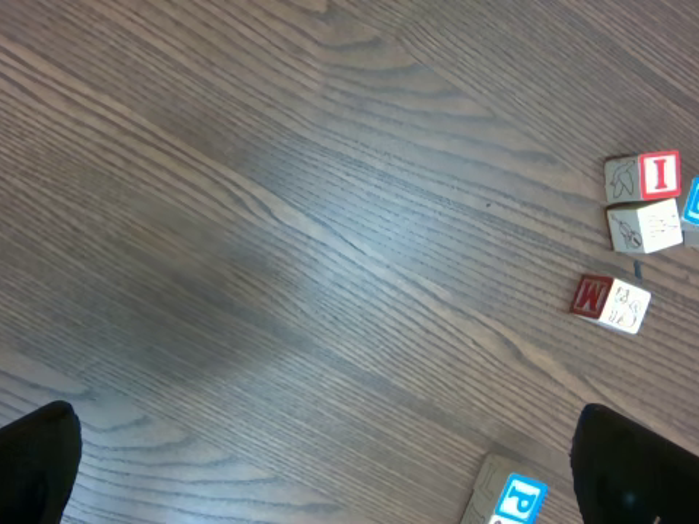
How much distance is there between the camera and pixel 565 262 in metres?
0.345

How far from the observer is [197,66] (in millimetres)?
282

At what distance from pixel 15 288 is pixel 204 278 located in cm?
11.2

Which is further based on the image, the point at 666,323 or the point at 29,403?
the point at 666,323

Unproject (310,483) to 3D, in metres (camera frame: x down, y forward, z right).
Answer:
(0.150, 0.318, -0.027)

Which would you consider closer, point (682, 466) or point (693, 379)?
point (682, 466)

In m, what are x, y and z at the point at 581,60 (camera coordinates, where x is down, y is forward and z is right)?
(-0.140, 0.336, 0.160)

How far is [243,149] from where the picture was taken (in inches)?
11.50

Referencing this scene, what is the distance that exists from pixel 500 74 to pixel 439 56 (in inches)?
1.76

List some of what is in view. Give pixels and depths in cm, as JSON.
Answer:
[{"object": "blue block", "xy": [520, 499], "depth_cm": 31.6}]

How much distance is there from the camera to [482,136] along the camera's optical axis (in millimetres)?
325

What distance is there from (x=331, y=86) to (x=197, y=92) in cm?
8.3

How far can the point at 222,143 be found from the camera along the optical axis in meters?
0.289

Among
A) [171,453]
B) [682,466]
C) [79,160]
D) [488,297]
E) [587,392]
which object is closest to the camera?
[682,466]

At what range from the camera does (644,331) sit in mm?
363

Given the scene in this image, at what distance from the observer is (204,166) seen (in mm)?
288

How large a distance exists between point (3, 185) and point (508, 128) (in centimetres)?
32.2

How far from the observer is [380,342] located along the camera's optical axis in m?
0.320
